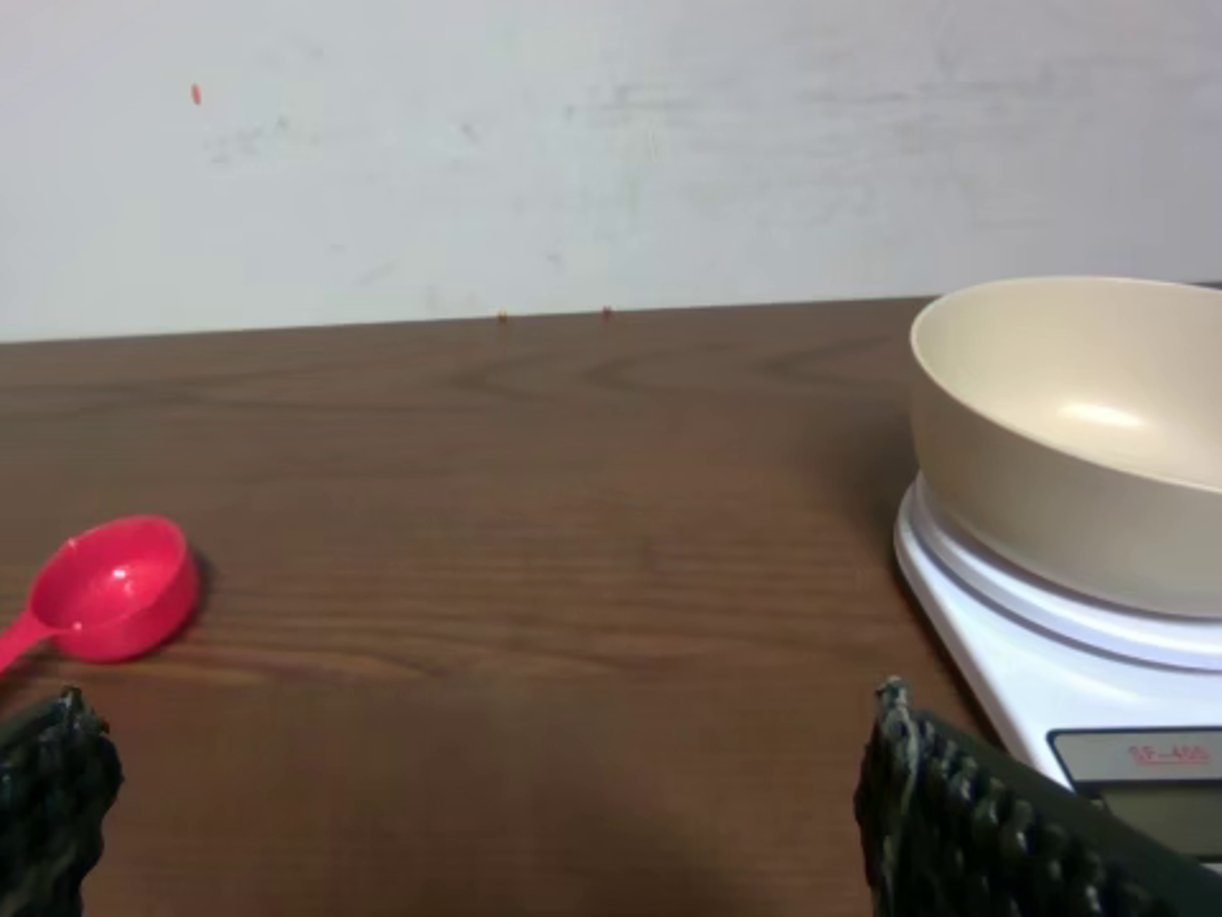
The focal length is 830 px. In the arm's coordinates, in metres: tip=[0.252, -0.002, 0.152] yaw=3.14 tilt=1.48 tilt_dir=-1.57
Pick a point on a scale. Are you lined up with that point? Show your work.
Scale: pixel (1139, 701)
Going straight down, the gripper lands: below the image
Error right in the image ≈ 0.202 m
Error up in the image ≈ 0.121 m
Image right, in the arm's axes = (cos(yaw), sin(yaw)) = (cos(3.14), sin(3.14)) = (-1.000, 0.002)
Image up, in the arm's axes = (-sin(yaw), cos(yaw)) = (-0.002, -1.000)
Move = error right × image right + error up × image up = 0.202 × (-1.000, 0.002) + 0.121 × (-0.002, -1.000) = (-0.202, -0.121) m
New position = tip + move = (0.252, -0.002) + (-0.202, -0.121) = (0.050, -0.123) m
Length of the move = √((-0.202)² + (-0.121)²) = 0.235 m
Lined up (within 0.02 m)? 0.235 ≥ 0.02, so no
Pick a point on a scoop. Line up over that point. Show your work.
Scoop: pixel (115, 587)
Going straight down, the gripper lands: below the image
Error right in the image ≈ -0.173 m
Error up in the image ≈ 0.214 m
Image right, in the arm's axes = (cos(yaw), sin(yaw)) = (cos(3.14), sin(3.14)) = (-1.000, 0.002)
Image up, in the arm's axes = (-sin(yaw), cos(yaw)) = (-0.002, -1.000)
Move = error right × image right + error up × image up = -0.173 × (-1.000, 0.002) + 0.214 × (-0.002, -1.000) = (0.173, -0.214) m
New position = tip + move = (0.252, -0.002) + (0.173, -0.214) = (0.425, -0.216) m
Length of the move = √(0.173² + (-0.214)²) = 0.275 m
Lined up already (within 0.02 m)? 0.275 ≥ 0.02, so no
